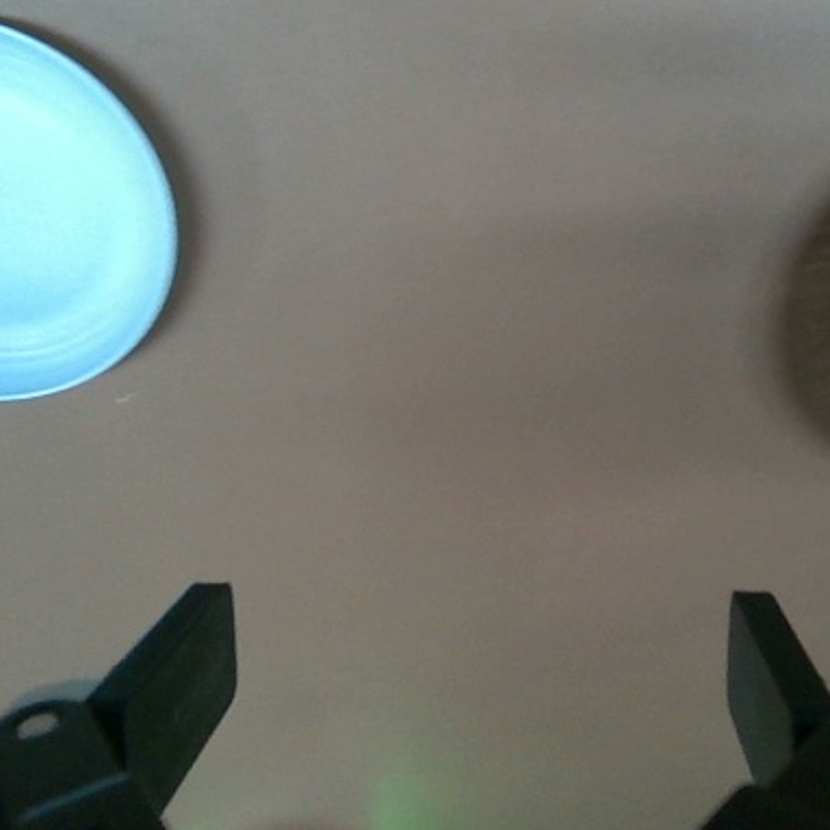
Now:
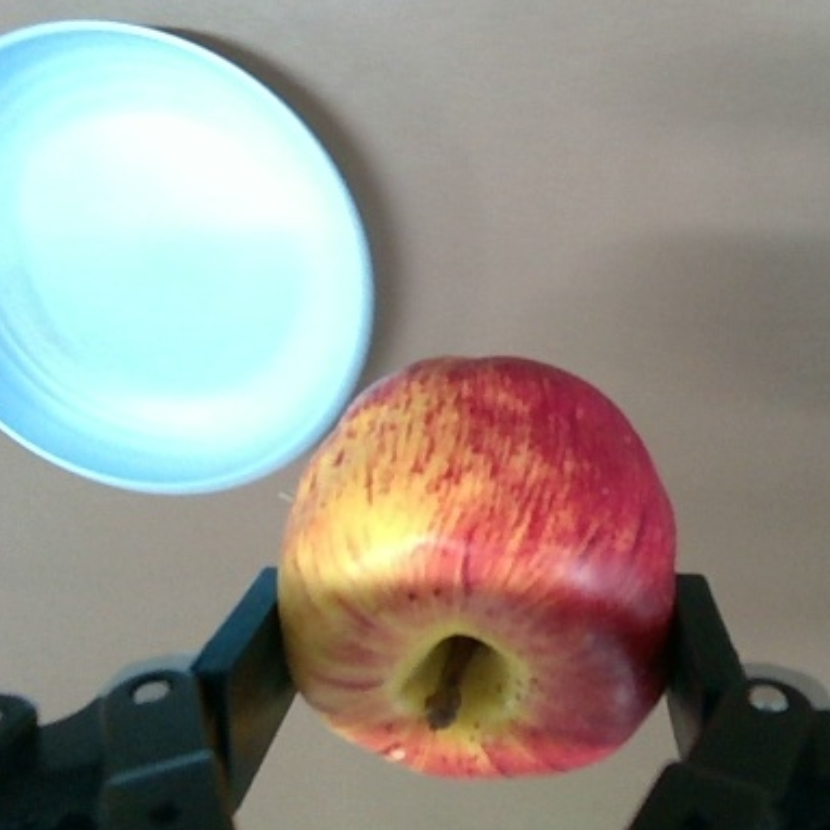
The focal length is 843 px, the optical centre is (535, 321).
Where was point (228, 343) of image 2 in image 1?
[54, 273]
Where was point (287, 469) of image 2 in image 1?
[115, 376]
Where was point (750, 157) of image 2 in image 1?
[456, 99]
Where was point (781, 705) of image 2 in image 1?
on the gripper
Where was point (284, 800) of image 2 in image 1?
hidden
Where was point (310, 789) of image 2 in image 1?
hidden
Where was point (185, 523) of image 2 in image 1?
[28, 434]
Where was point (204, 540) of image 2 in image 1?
[47, 447]
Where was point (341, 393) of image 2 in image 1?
[155, 302]
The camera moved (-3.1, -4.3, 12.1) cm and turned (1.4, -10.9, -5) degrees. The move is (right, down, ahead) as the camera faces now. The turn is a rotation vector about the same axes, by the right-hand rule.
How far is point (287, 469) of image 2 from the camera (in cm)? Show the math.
Match in image 1: (115, 376)
Lens distortion: small
With the camera's turn undone = (115, 376) rotated by (-1.4, 10.9, 5) degrees = (296, 365)
Disparity in y = 365 - 469 = -104 px
Pixels from centre = 365 - 321 = 44 px
Depth = (focal length * move down - pixels from centre * move ahead) / disparity = (843 * (-4.3) - 44 * 12.1) / (-104) = (-3624.9 - 532.4) / (-104) = -4157.3 / (-104) = 40.0 cm
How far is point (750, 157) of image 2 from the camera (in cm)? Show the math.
Match in image 1: (456, 99)
Lens distortion: small
With the camera's turn undone = (456, 99) rotated by (-1.4, 10.9, 5) degrees = (635, 121)
Disparity in x = 635 - 750 = -115 px
Pixels from centre = 635 - 535 = 100 px
Depth = (focal length * move right - pixels from centre * move ahead) / disparity = (843 * (-3.1) - 100 * 12.1) / (-115) = (-2613.3 - 1210) / (-115) = -3823.3 / (-115) = 33.2 cm
